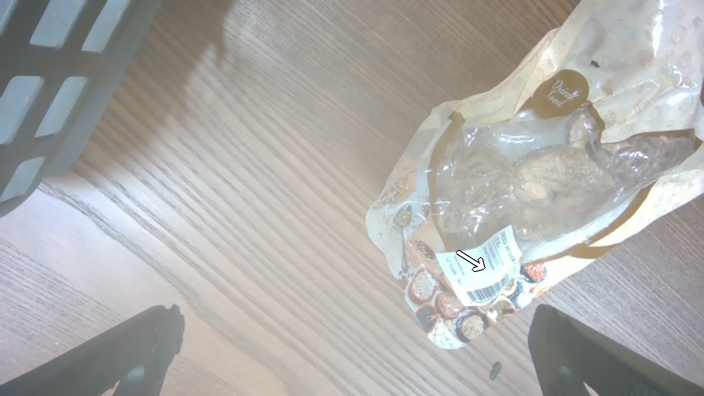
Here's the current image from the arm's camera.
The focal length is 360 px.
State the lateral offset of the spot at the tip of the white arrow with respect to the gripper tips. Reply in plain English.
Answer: Measured sideways from the fingers, the position of the spot at the tip of the white arrow is 6.4 cm to the right.
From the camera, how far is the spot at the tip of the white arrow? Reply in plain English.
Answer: The scene depth at the spot at the tip of the white arrow is 17.4 cm.
